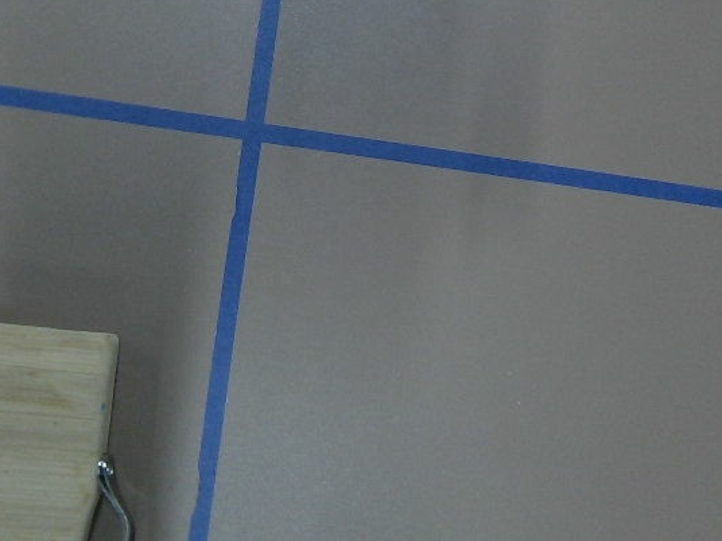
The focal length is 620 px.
the surface at (16, 463)–the surface at (77, 361) distance ... 5.7 centimetres
depth to the surface at (16, 463) ... 30.5 centimetres
the surface at (701, 255) distance from the surface at (539, 81) ... 13.7 centimetres
